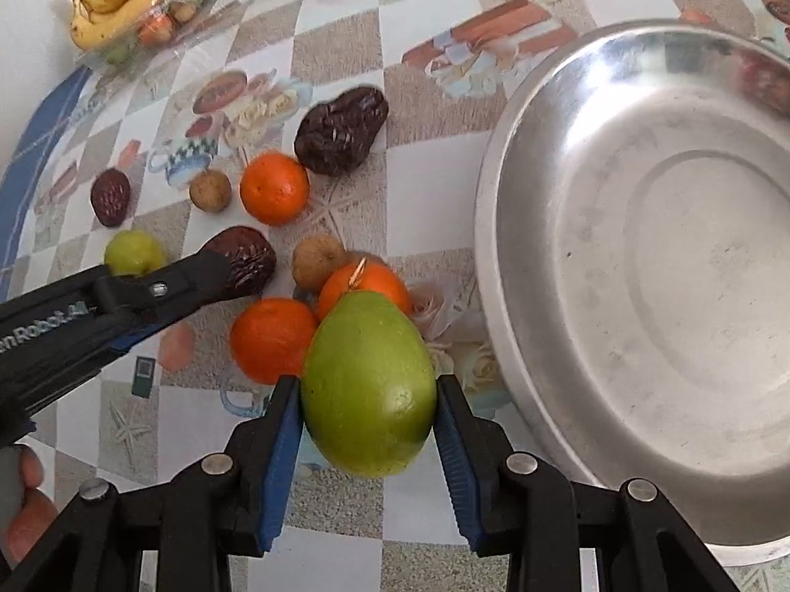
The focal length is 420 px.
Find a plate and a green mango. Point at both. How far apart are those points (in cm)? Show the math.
Plate: pixel (689, 244), depth: about 13.7 cm
Green mango: pixel (366, 375), depth: about 10.5 cm
Gap in the image plane: about 14.4 cm
Depth gap = 13.7 - 10.5 = 3.2 cm
Straight-line distance = sqrt(gap in the image plane^2 + depth gap^2) = sqrt(14.4^2 + 3.2^2) = 14.8 cm
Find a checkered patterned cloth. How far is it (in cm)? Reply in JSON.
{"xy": [371, 567], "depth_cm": 14.2}
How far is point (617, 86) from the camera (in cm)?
15.6
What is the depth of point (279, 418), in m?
0.097
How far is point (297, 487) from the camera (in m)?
0.166
